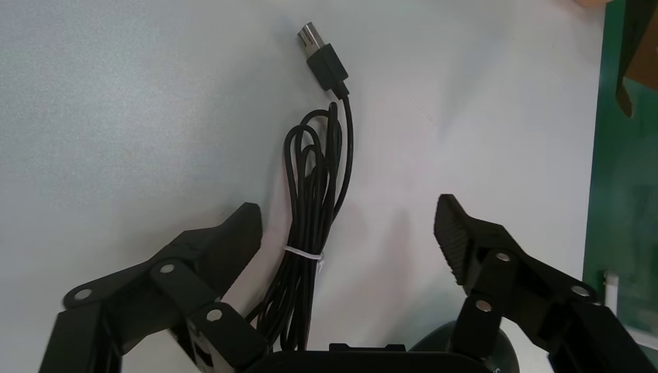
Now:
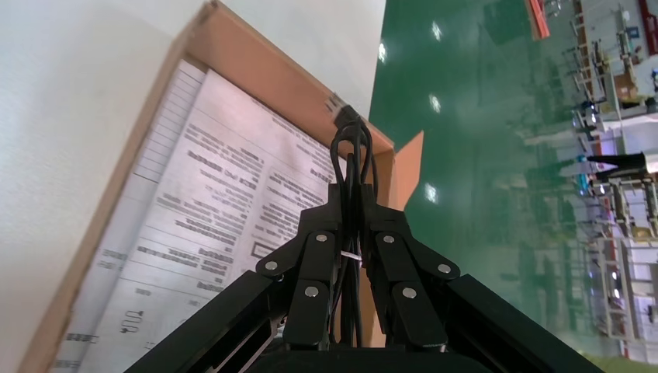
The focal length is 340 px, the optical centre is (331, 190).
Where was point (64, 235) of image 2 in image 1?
out of view
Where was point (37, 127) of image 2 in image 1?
out of view
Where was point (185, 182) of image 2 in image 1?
out of view
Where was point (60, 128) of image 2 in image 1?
out of view
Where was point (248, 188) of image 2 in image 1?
out of view
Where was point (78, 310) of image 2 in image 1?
out of view
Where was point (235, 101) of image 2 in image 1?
out of view
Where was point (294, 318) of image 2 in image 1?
on the gripper
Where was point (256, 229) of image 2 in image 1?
out of view
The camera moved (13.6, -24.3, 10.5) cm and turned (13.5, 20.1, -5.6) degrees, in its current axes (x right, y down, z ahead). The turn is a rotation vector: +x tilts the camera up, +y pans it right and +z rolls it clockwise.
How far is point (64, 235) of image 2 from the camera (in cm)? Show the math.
Same point in image 1: out of view, so can't triangulate
Depth by eye ≈ 15.8 cm
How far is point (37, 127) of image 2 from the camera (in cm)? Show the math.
Same point in image 1: out of view, so can't triangulate
Depth by eye ≈ 15.7 cm
